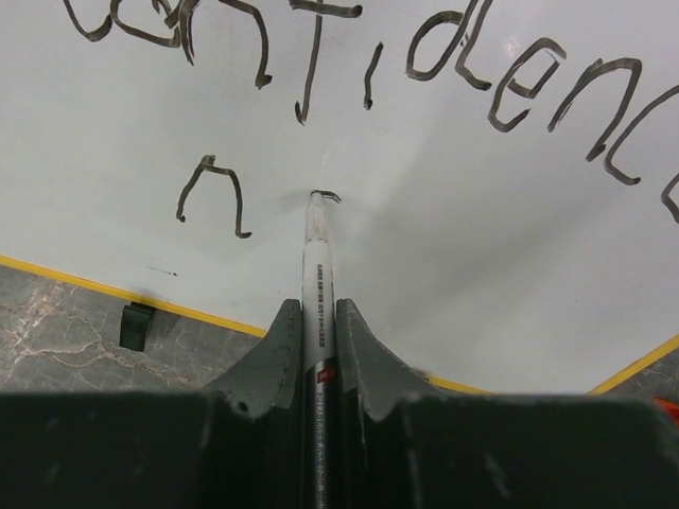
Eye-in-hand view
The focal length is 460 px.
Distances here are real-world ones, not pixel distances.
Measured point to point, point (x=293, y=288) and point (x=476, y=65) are 12.5 centimeters apart.
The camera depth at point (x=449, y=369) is 25.2 centimeters.
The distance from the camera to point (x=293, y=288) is 21.8 centimeters.
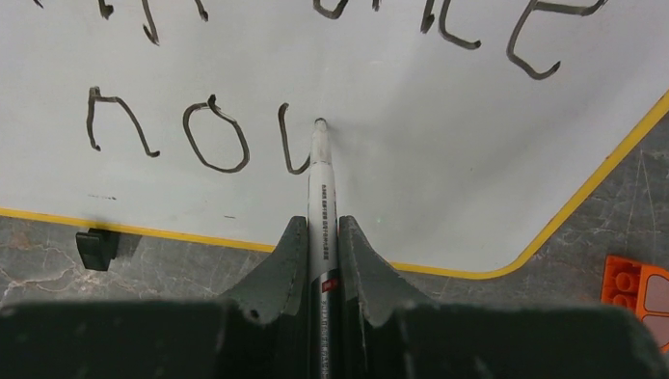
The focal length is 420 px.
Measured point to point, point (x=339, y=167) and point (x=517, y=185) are 8.5 centimeters apart.
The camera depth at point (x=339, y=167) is 19.7 centimeters.
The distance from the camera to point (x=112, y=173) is 20.7 centimeters.
